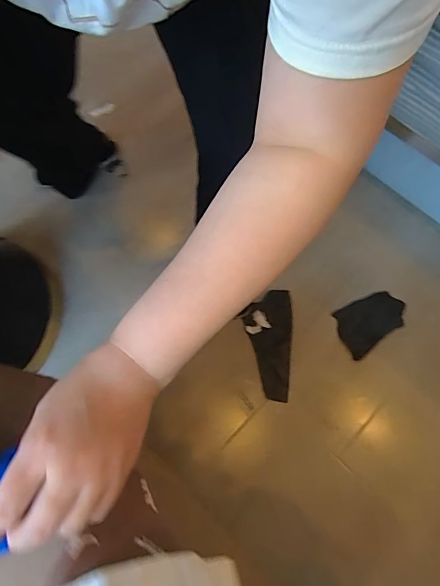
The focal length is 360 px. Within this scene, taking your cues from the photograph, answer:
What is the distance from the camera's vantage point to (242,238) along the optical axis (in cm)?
25.2

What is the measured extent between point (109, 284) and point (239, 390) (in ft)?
1.527

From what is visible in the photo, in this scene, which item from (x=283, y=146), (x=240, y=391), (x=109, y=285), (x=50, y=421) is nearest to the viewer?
(x=50, y=421)

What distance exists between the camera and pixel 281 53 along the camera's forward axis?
0.706 feet

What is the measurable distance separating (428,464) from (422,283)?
42.1 cm

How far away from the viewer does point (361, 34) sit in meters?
0.188

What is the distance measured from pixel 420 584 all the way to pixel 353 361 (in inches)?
17.92

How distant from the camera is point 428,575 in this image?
74.1 cm

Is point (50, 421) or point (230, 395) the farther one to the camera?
point (230, 395)

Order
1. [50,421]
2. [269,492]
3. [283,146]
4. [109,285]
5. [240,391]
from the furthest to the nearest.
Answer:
[109,285] > [240,391] > [269,492] > [283,146] > [50,421]

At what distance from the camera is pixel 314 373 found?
2.827ft

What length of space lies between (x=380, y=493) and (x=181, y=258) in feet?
2.636

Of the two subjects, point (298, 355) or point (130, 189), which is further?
point (130, 189)

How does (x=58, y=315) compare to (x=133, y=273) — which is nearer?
(x=58, y=315)

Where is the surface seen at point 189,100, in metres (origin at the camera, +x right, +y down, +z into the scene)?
(-0.044, -0.281, 0.531)

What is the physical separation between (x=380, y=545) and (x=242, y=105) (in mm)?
881

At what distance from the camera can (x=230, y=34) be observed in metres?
0.481

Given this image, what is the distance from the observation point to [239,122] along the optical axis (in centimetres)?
52.8

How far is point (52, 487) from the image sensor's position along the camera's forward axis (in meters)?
0.206

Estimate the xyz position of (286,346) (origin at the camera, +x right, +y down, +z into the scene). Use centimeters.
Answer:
(15.9, 13.0, 87.6)

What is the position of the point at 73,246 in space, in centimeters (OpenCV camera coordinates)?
(-39.6, -12.5, 98.2)

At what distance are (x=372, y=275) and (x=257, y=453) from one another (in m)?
0.512

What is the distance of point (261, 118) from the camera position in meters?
0.266
